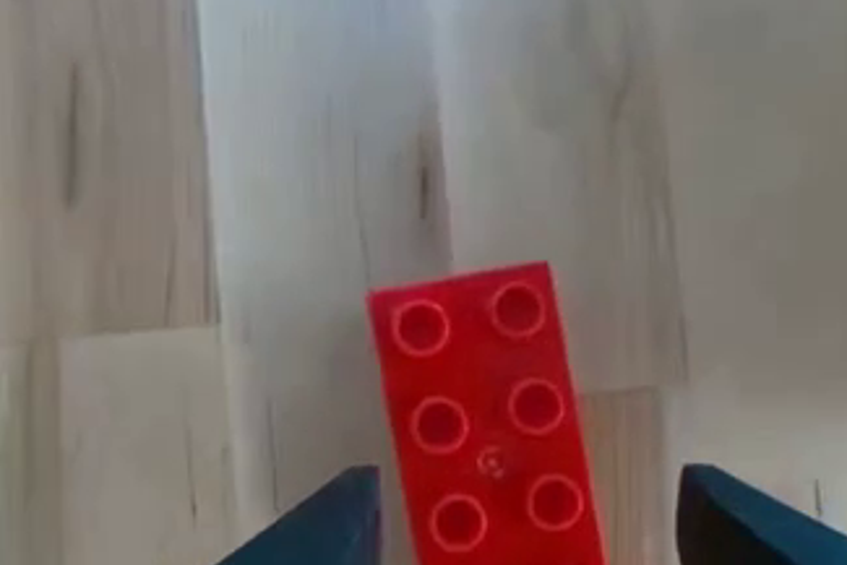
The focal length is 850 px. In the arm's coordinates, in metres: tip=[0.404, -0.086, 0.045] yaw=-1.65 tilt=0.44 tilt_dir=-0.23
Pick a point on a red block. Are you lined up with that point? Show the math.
Red block: at (470, 331)
Where the gripper would land: (512, 484)
Error right in the picture ≈ -0.007 m
Error up in the picture ≈ 0.024 m
Picture right, in the arm's axes = (cos(yaw), sin(yaw)) = (cos(-1.65), sin(-1.65)) = (-0.079, -0.997)
Picture up, in the arm's axes = (-sin(yaw), cos(yaw)) = (0.997, -0.079)
Move = error right * picture right + error up * picture up = -0.007 * (-0.079, -0.997) + 0.024 * (0.997, -0.079) = (0.024, 0.005) m
Target = tip + move = (0.404, -0.086) + (0.024, 0.005) = (0.428, -0.081) m
Length of the move = sqrt(0.024^2 + 0.005^2) = 0.025 m
Lined up (within 0.02 m)? 0.025 >= 0.02, so no
